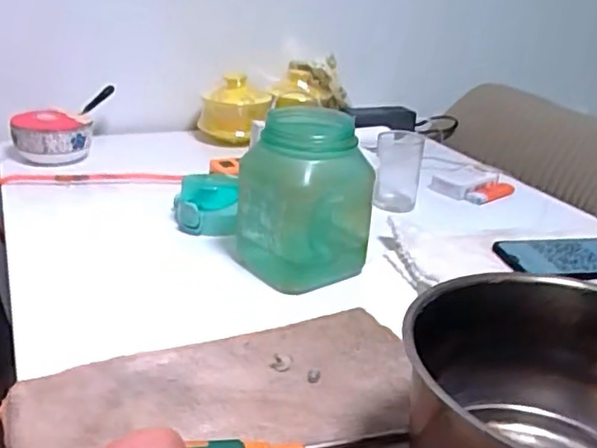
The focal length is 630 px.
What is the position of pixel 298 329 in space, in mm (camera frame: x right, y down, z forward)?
(0, 87, 520)

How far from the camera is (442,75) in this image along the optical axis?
3.820 ft

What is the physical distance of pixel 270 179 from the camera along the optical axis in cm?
55.9

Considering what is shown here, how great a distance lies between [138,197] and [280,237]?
0.320 meters

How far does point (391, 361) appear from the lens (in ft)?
1.601

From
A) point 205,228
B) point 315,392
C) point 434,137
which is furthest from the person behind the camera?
point 434,137

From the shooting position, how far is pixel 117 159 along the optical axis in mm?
1013

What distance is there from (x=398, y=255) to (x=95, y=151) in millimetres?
570

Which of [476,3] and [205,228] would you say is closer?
[205,228]

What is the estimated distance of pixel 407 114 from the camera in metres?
1.076

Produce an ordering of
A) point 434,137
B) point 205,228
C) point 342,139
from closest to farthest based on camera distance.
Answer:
point 342,139 < point 205,228 < point 434,137

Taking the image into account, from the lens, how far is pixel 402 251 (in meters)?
0.650

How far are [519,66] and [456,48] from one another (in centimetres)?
15.0

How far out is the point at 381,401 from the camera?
44.5 cm

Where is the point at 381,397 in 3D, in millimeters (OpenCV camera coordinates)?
(59, 123, 448)

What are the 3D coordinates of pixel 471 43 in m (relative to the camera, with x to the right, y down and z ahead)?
(0.300, -0.314, 1.099)

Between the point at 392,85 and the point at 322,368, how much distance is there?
815mm

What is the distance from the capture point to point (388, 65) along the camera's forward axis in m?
1.133

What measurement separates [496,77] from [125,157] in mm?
693

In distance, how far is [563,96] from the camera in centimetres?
125.1

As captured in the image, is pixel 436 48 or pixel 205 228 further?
pixel 436 48

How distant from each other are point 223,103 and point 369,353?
57.8 cm

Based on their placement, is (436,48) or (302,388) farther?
(436,48)
